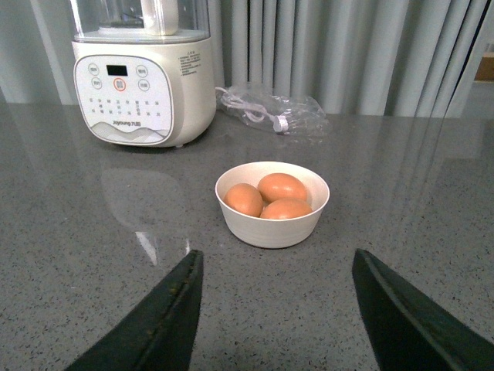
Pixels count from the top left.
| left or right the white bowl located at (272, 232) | Right |
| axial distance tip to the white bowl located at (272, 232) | 0.152 meters |
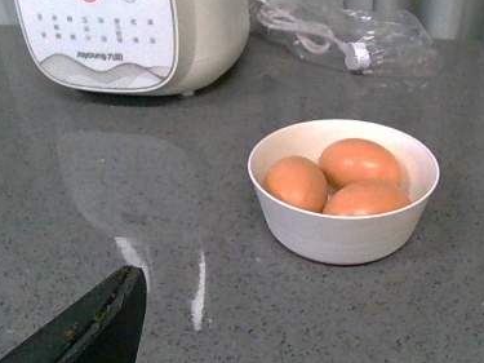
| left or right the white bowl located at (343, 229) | Right |
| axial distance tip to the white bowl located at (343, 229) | 0.150 meters |
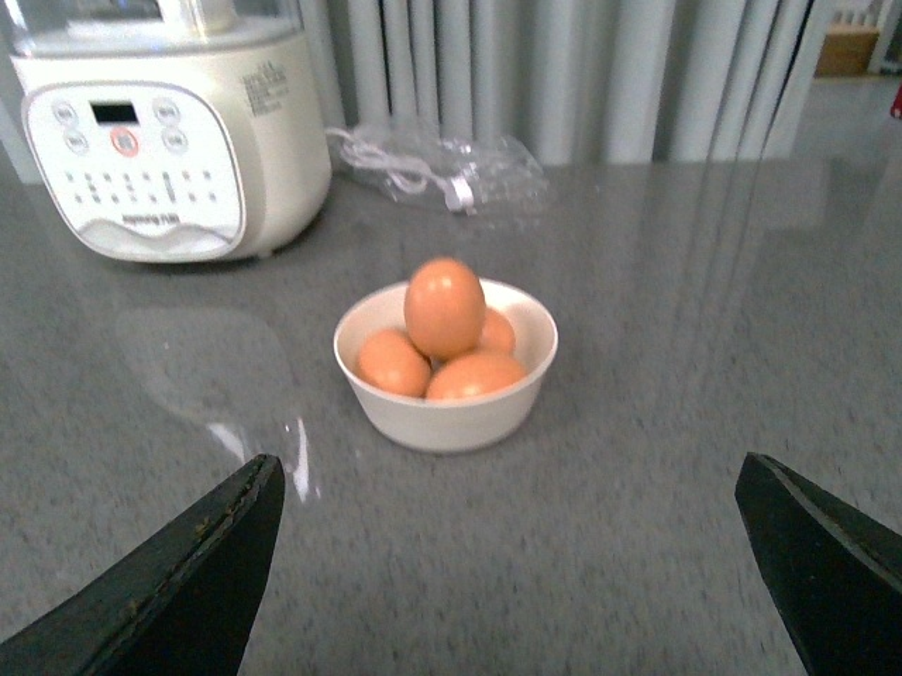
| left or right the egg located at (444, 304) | Left |
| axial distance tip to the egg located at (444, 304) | 0.172 meters |
